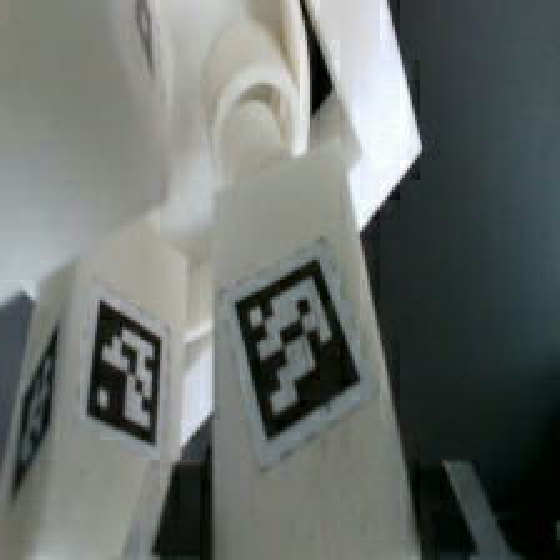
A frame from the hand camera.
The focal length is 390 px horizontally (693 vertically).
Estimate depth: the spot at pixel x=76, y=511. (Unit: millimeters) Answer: about 90 mm
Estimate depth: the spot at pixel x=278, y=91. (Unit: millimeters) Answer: about 134 mm
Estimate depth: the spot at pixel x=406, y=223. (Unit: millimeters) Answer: about 214 mm
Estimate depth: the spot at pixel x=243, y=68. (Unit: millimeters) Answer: about 121 mm
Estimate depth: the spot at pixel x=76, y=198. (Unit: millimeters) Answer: about 56 mm
